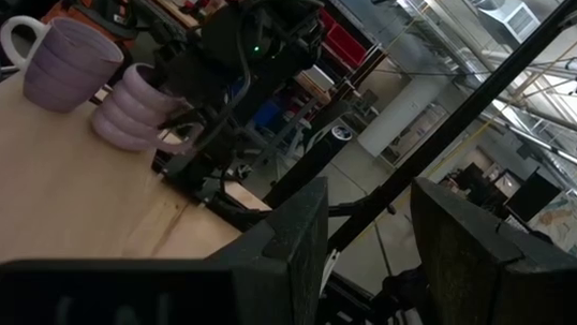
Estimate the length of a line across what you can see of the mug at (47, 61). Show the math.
Actual span ≈ 10.9 cm
Edge pixels: (23, 93), (78, 23)
Span in the image = √((78 - 23)² + (93 - 23)²) = 89 px
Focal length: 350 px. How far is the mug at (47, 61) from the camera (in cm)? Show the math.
Depth = focal length · actual span / span in the image = 350 · 10.9 / 89 = 42.9 cm
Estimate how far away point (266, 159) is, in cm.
329.7
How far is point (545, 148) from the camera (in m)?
4.734
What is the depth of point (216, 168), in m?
0.777
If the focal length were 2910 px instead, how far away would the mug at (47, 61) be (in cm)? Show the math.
Depth = focal length · actual span / span in the image = 2910 · 10.9 / 89 = 356.4 cm
